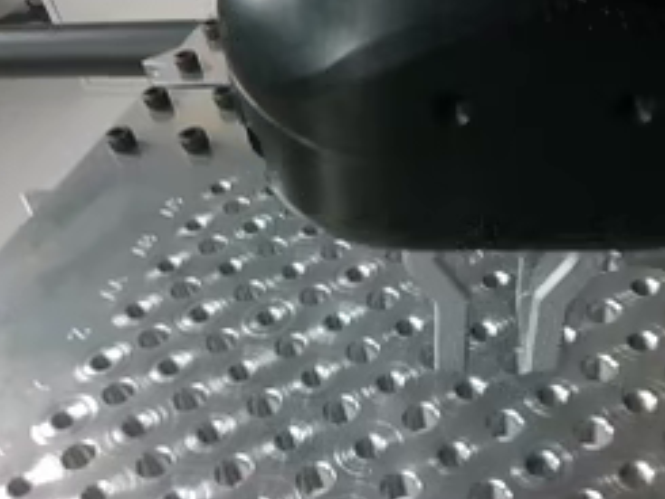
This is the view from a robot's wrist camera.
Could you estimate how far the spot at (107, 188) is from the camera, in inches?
11.8 inches.
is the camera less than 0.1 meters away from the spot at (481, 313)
No.
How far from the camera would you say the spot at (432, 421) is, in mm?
190 millimeters.
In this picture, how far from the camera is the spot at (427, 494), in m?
0.175 meters.
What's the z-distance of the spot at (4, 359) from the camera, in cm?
24.0 centimeters.
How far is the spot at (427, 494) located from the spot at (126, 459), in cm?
7.4 centimeters.
